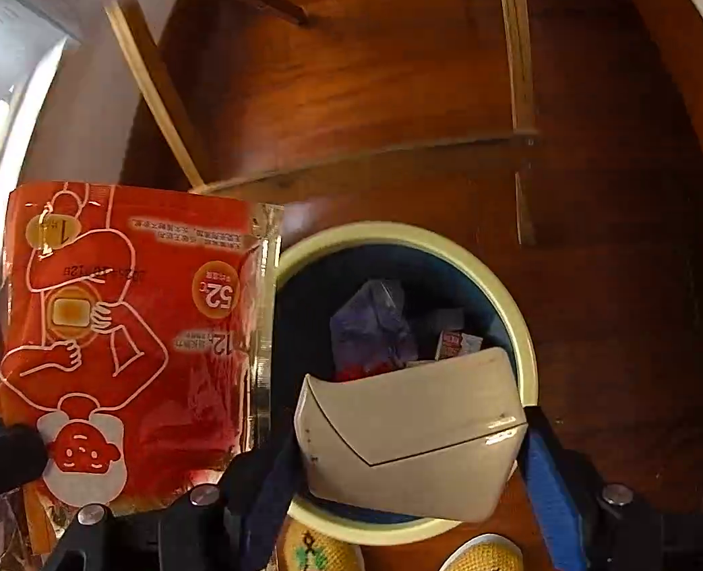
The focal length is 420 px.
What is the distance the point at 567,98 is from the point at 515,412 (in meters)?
0.62

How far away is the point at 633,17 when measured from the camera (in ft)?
1.73

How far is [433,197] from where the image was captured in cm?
56.8

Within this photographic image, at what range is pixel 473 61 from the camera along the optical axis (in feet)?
1.98

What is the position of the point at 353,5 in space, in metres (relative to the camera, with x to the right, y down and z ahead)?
(-0.017, -0.573, 0.711)

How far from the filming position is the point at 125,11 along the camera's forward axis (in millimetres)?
320

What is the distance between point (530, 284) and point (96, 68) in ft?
2.75

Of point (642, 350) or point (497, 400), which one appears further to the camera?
point (642, 350)

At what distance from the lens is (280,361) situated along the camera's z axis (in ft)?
1.25

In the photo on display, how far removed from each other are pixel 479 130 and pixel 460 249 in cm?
35.1

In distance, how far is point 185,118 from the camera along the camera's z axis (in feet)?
1.46

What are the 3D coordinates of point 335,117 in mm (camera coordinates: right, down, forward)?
(-32, -280, 656)

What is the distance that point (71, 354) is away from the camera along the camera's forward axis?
0.12 meters

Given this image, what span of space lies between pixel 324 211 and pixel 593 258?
1.278 ft

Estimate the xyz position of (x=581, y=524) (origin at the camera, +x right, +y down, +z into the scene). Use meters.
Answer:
(0.039, 0.043, 0.056)

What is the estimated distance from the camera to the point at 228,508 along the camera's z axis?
0.223 feet

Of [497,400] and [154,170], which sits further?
[154,170]

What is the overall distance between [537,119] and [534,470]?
59.1cm

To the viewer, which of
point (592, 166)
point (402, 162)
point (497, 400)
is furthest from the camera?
point (592, 166)

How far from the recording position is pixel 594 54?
534mm

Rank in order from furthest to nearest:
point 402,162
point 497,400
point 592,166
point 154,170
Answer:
point 154,170 → point 592,166 → point 402,162 → point 497,400

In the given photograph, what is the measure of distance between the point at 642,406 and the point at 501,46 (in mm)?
612
